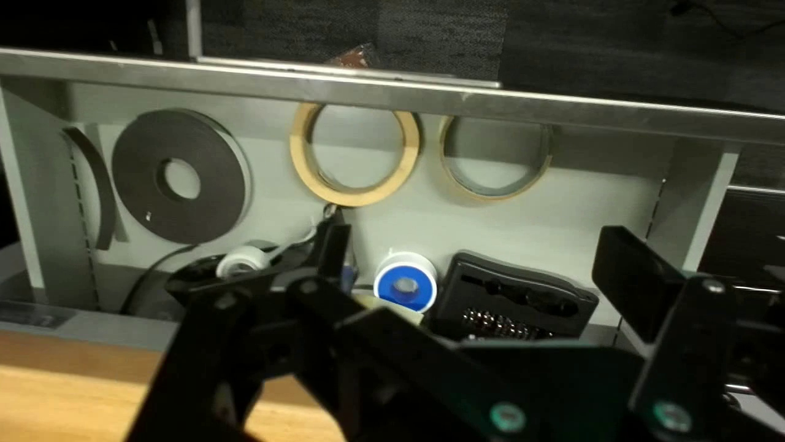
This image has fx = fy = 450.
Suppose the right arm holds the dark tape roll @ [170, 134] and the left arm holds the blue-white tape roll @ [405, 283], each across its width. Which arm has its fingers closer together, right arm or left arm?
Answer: left arm
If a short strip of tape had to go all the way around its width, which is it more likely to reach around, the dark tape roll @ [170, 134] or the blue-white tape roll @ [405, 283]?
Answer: the blue-white tape roll
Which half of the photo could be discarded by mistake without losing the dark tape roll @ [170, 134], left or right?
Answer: right
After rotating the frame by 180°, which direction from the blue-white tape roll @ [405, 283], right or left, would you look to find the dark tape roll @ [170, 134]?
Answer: right
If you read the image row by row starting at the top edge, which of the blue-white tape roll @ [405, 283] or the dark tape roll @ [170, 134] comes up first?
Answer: the dark tape roll
